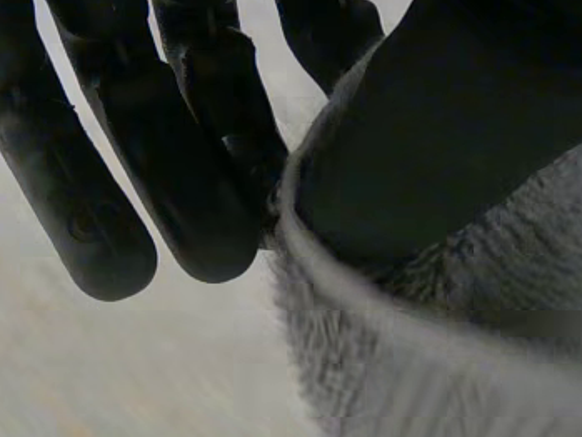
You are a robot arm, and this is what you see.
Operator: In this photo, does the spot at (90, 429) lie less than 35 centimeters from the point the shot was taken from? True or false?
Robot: false
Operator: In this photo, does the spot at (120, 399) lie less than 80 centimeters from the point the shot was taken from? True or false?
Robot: true
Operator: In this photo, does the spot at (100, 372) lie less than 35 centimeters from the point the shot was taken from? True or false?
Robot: false
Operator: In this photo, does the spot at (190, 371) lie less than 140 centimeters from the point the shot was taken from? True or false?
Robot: true
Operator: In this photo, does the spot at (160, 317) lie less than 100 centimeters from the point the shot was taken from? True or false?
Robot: true
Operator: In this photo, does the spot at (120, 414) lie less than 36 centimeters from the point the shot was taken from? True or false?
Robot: false
